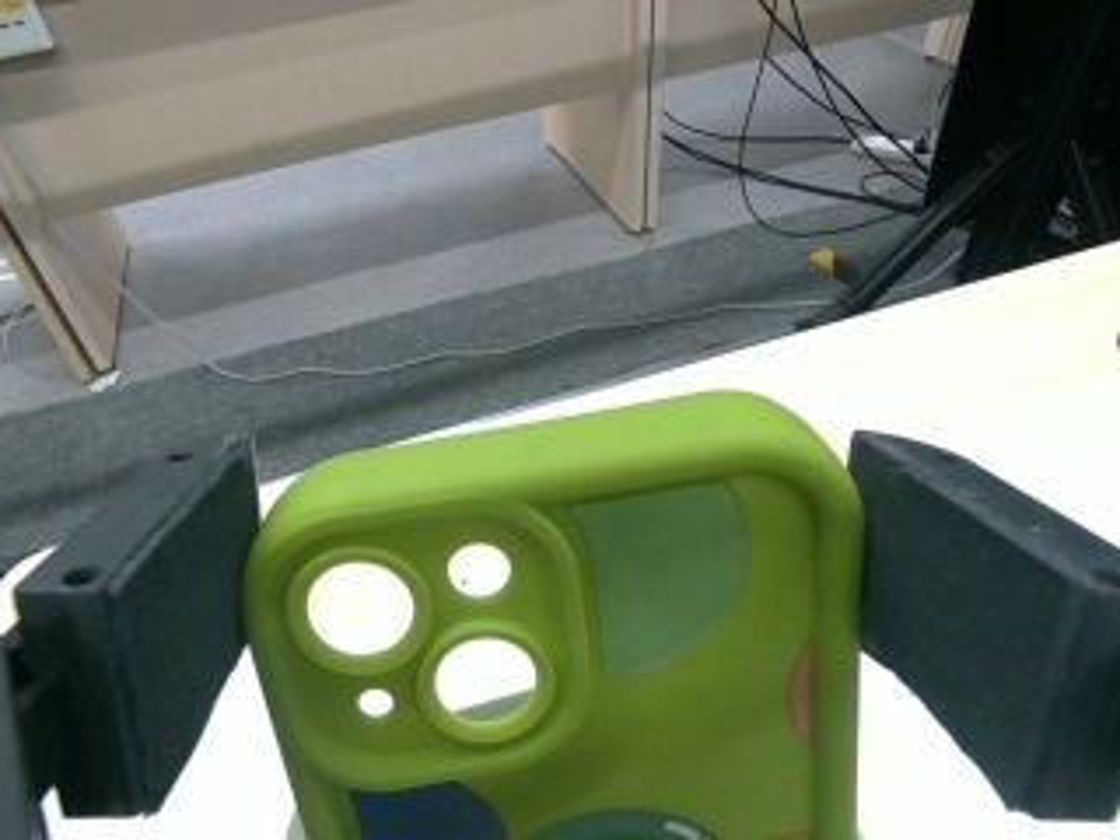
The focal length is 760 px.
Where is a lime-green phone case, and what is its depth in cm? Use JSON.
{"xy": [551, 596], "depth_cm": 8.9}
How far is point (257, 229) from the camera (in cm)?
193.0
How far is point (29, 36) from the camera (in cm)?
111.9
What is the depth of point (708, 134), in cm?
198.7
